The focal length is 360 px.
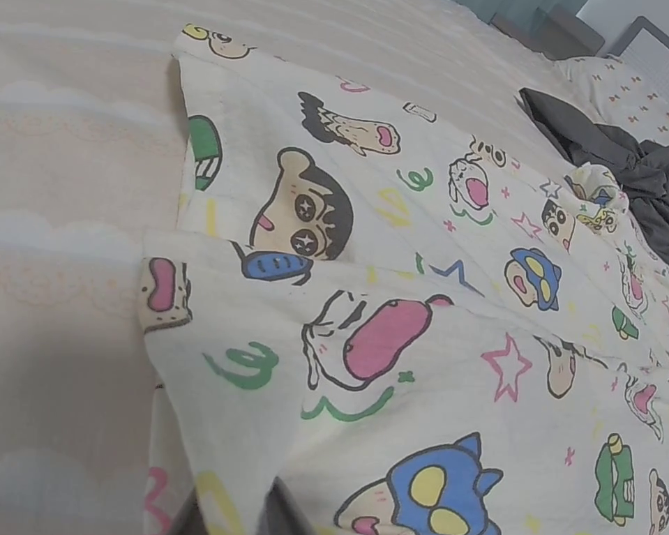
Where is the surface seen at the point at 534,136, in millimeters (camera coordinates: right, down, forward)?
(255, -161, 430)

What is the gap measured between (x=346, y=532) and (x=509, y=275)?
0.16 m

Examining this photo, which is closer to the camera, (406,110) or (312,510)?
(312,510)

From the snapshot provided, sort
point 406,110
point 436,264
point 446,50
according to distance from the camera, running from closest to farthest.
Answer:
1. point 436,264
2. point 406,110
3. point 446,50

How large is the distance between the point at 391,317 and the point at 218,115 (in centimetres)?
10.5

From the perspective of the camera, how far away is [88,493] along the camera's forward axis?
0.212 feet

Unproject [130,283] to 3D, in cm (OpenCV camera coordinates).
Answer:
(-6.4, 0.5, 10.2)

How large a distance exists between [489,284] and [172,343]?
5.74 inches

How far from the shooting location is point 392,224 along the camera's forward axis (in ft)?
0.54

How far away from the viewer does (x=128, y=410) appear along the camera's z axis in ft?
0.27

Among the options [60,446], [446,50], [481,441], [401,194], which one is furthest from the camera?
[446,50]

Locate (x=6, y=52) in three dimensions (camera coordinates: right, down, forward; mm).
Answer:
(-172, -127, 130)

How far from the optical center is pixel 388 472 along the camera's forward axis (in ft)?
0.30

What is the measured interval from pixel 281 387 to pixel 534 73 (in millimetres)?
1010

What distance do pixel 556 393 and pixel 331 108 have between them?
0.18 metres

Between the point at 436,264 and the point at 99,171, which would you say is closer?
the point at 99,171

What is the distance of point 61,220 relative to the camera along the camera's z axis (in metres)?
0.10

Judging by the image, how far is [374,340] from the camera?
0.11 m

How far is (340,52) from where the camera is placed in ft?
0.96

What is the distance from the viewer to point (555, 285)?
0.22m

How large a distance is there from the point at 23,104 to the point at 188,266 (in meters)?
0.12

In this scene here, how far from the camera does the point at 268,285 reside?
0.344 feet
